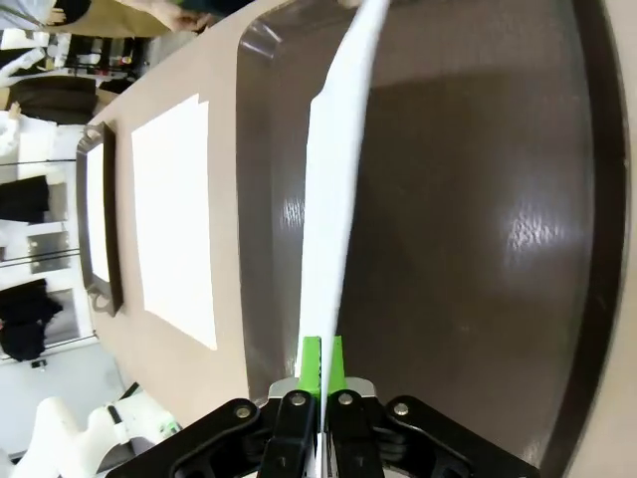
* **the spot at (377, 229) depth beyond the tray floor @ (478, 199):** 0.048 meters
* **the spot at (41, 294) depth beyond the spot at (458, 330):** 3.308 meters
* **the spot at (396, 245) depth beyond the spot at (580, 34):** 0.101 meters
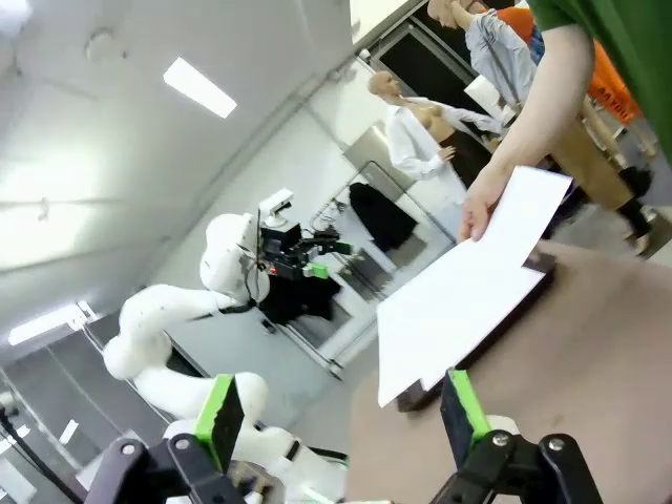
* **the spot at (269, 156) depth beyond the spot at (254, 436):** 3.786 meters
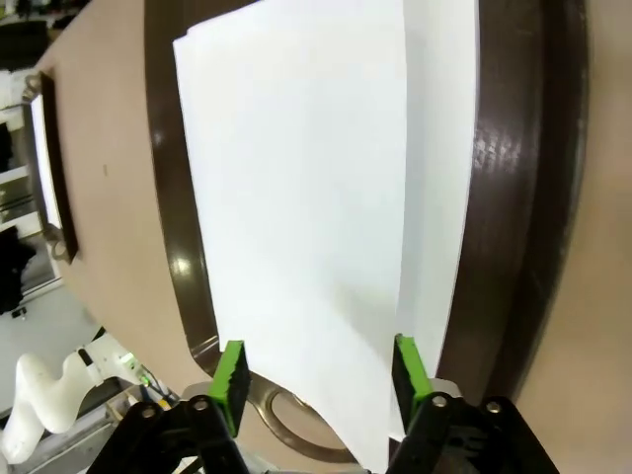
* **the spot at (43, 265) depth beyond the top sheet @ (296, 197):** 3.583 meters
